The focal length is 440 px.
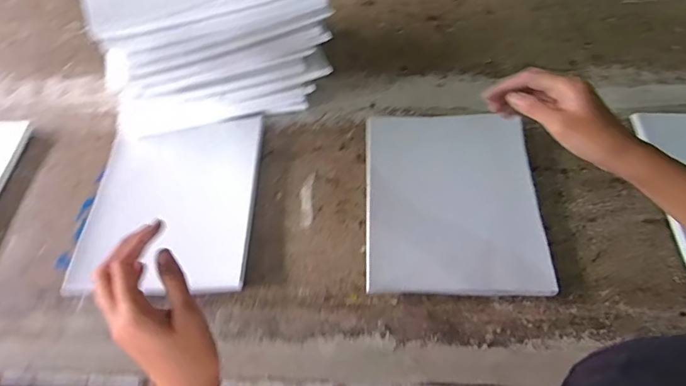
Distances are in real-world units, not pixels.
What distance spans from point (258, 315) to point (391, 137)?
1.012 ft

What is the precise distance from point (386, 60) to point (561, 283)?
447 mm

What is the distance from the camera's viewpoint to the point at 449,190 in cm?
59.6

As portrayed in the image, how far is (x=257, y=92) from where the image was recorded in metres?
0.643

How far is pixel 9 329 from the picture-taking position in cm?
54.2

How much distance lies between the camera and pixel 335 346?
0.509 m

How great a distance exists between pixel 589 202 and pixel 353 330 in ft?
1.168

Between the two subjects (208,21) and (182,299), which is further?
(208,21)

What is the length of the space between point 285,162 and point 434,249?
255mm

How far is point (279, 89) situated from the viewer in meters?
0.654

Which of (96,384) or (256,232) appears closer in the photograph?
(96,384)

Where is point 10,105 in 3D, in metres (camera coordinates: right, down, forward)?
(-0.556, -0.147, 0.735)

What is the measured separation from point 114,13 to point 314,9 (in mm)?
240

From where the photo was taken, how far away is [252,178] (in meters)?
0.631

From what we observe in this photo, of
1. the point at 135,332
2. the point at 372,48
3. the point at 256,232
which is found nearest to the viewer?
the point at 135,332

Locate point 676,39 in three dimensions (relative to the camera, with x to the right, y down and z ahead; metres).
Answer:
(0.566, -0.261, 0.746)

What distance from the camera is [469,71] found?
0.732 metres

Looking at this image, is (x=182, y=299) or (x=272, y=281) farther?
(x=272, y=281)

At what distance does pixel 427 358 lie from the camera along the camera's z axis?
1.638 feet

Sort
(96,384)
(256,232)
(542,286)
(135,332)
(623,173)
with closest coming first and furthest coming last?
(135,332), (623,173), (96,384), (542,286), (256,232)

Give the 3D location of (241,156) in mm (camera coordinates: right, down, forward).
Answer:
(-150, -53, 649)

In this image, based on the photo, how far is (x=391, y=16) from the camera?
31.27 inches

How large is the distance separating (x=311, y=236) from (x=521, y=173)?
11.66 inches
